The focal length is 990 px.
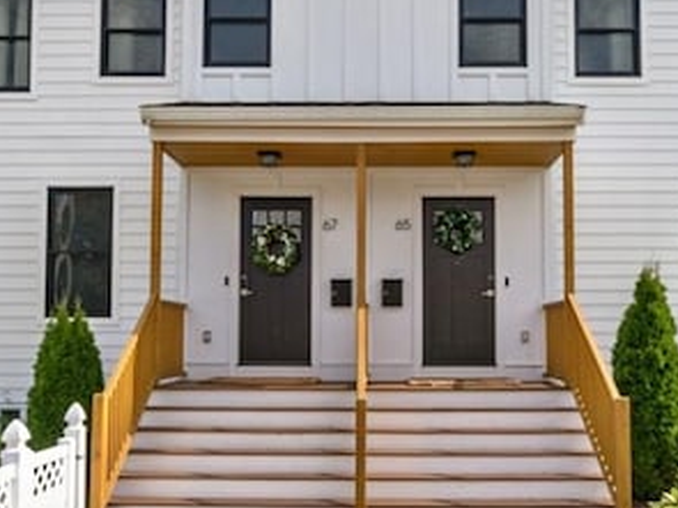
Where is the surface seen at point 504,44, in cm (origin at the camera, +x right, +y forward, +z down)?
(172, 1015, -217)

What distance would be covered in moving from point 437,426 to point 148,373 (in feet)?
8.48

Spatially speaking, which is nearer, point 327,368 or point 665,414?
point 665,414

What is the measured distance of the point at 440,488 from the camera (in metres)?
8.05

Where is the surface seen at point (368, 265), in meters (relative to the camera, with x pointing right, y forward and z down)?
(0.31, 10.40, 0.11)

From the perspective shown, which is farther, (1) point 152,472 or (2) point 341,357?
(2) point 341,357

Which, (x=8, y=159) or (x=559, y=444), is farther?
(x=8, y=159)

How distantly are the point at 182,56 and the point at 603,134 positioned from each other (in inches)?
176

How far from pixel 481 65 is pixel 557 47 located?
0.88 metres

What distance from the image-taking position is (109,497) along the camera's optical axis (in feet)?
25.7

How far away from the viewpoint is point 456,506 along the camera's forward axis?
25.7 feet

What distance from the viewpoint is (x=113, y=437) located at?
7.96 metres

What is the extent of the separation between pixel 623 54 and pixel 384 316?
3784 mm

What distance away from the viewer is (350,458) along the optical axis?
27.5ft

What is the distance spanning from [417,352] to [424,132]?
252 cm

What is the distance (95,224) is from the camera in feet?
34.3

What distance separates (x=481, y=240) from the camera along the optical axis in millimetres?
10367

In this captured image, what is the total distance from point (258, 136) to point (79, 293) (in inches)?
113

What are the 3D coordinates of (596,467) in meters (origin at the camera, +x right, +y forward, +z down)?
(2.09, 8.22, 1.72)

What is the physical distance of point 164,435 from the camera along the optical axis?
858 centimetres

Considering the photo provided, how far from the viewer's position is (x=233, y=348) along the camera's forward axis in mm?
10315
